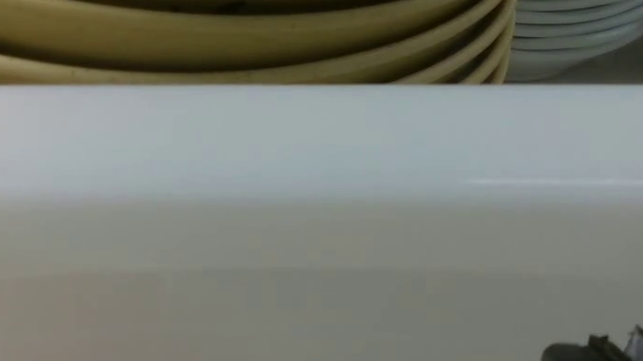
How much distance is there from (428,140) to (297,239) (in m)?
0.024

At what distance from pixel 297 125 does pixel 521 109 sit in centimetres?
3.5

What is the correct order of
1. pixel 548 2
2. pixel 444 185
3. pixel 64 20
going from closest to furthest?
pixel 444 185 → pixel 64 20 → pixel 548 2

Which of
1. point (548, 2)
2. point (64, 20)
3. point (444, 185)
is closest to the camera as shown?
point (444, 185)

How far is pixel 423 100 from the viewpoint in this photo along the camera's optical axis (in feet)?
0.435

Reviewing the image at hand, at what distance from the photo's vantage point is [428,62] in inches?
7.96

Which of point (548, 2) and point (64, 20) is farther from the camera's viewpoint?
point (548, 2)

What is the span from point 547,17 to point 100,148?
0.278 m

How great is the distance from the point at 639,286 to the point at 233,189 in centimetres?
6.7

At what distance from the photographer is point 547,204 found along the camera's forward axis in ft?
0.392

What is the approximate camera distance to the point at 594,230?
0.124 meters

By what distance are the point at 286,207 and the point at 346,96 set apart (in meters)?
0.025

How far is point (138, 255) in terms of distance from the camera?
0.415 feet

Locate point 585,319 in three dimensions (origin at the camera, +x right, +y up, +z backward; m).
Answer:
(0.044, -0.023, -0.143)

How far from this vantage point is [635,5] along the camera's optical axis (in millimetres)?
371

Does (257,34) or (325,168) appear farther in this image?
(257,34)

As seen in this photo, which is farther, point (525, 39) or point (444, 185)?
point (525, 39)

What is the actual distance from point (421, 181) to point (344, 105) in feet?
0.068

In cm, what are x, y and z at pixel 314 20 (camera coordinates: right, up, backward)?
(-0.1, 3.3, -17.4)

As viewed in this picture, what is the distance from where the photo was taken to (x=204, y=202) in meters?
0.116

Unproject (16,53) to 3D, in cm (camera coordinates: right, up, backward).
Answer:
(-6.3, 2.6, -17.3)

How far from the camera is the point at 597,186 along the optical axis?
0.392 ft

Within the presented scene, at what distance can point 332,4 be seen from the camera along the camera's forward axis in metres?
0.179
